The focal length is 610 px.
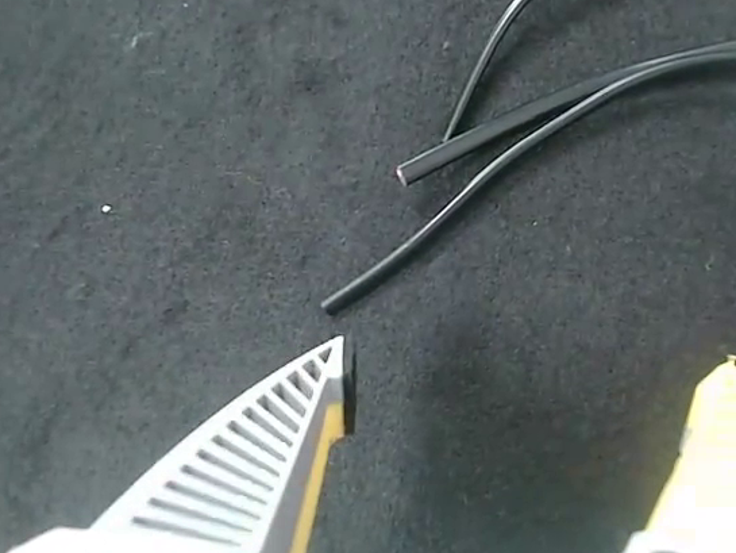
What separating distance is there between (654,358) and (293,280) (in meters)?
0.091

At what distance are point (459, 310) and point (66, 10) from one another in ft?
0.501

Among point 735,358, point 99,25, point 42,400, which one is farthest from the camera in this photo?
point 99,25

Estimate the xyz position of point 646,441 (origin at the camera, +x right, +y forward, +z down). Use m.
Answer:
(0.064, 0.142, 0.038)

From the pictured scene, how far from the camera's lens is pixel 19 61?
191mm

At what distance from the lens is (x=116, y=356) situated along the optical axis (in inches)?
6.56

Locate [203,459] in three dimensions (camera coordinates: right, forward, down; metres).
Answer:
(-0.025, 0.094, 0.027)

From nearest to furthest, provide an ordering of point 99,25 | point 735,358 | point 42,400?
1. point 735,358
2. point 42,400
3. point 99,25

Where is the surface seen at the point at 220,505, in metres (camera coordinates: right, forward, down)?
(-0.020, 0.085, 0.031)

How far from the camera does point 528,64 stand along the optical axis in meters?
0.163

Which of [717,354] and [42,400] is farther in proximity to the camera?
[42,400]

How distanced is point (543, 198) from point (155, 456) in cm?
11.9

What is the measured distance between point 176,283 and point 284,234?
0.106ft

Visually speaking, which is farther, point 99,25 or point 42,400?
point 99,25

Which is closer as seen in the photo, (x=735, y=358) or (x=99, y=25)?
(x=735, y=358)

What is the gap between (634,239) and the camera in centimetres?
15.1

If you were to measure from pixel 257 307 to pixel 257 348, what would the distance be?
1.1cm

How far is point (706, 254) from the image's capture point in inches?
5.79

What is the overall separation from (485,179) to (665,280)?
0.050 m

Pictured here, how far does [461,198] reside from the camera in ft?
0.513

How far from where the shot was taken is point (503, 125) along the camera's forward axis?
0.159m

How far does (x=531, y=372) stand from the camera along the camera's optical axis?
14.9cm

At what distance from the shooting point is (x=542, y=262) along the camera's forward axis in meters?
0.153
